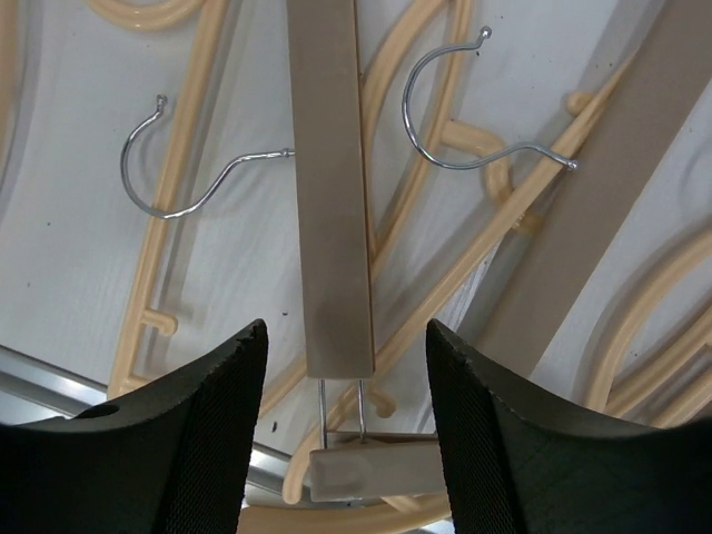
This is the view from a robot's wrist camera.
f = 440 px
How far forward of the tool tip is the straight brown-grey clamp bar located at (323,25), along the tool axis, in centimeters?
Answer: Roughly 10.4 cm.
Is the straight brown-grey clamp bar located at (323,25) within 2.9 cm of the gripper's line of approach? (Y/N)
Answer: N.
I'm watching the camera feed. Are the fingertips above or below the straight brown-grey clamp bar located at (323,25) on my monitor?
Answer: Below.
